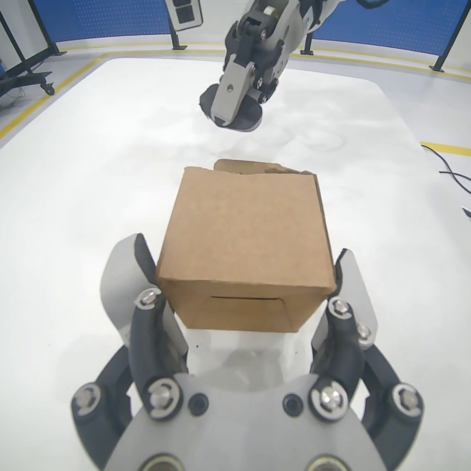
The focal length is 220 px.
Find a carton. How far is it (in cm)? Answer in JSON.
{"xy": [245, 240], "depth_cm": 10.0}
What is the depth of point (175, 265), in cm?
9.2
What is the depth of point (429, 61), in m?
2.31
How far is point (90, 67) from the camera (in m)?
2.10
